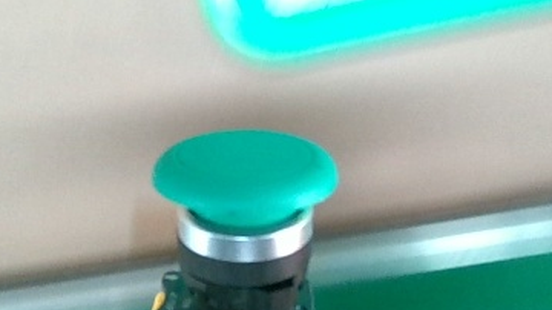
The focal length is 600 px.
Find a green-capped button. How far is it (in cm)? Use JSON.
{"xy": [244, 180], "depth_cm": 13.0}
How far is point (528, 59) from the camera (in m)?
0.247
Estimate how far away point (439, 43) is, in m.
0.247
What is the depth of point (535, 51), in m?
0.246
